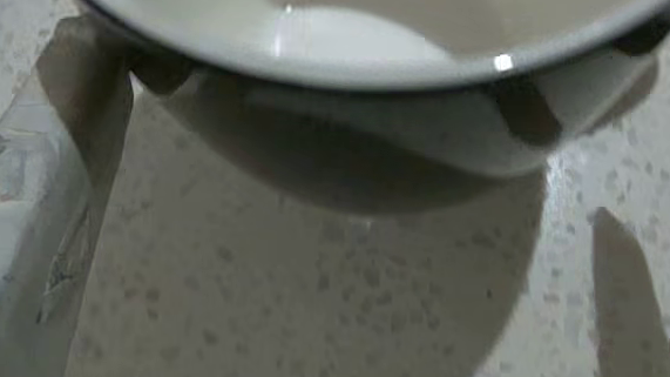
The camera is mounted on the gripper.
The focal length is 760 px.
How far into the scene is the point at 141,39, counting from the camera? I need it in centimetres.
7.1 cm.
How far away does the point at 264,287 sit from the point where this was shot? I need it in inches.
6.2 in.
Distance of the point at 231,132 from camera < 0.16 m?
Yep.
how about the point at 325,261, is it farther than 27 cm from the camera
Nope.
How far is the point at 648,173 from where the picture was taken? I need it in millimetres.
159 mm.
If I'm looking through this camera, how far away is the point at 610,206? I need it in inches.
6.2 in.
